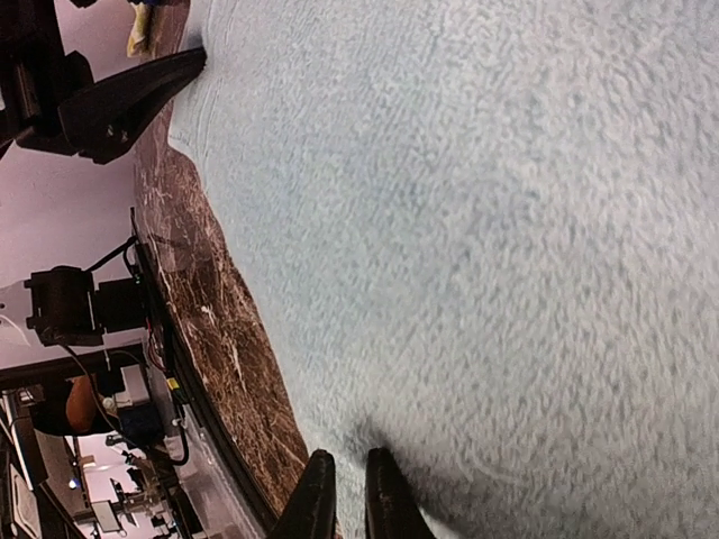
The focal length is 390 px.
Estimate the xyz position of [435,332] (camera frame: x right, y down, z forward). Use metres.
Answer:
(0.019, 0.014, 0.083)

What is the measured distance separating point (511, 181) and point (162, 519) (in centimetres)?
354.8

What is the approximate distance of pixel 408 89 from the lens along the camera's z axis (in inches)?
3.17

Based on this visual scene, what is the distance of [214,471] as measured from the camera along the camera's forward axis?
0.31m

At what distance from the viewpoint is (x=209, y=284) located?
0.22 metres

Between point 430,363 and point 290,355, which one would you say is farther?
point 290,355

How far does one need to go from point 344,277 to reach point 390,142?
1.53 inches

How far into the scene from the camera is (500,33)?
2.36 inches

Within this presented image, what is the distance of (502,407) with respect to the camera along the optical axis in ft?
0.23

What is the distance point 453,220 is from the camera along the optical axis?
0.08 metres

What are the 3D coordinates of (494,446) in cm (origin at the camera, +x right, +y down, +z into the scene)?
(3.1, 3.7, 7.1)

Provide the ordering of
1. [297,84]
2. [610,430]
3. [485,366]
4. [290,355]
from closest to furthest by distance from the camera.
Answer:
[610,430] < [485,366] < [297,84] < [290,355]

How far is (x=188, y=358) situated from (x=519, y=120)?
32.3cm

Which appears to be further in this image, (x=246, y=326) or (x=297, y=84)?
(x=246, y=326)

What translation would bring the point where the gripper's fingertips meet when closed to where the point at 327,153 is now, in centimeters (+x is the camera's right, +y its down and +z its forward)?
(-0.6, -8.5, 1.1)

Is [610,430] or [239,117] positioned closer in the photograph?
[610,430]

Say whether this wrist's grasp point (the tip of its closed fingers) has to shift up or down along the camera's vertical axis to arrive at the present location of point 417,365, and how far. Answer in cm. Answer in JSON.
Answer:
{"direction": "up", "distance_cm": 3.0}

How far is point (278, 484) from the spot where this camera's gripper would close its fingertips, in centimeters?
12.0

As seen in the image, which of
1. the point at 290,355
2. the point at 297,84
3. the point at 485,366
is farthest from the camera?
the point at 290,355

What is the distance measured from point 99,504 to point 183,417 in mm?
3210

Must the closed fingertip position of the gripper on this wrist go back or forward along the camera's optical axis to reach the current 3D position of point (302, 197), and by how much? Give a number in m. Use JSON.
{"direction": "forward", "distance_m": 0.022}

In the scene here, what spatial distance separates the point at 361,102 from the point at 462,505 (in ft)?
0.34

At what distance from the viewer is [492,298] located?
71 millimetres

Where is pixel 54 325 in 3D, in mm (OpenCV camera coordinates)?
(-310, 58, 320)

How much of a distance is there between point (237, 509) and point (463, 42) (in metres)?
0.34

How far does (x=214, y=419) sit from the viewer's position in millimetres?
275

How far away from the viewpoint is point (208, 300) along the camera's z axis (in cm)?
22.7
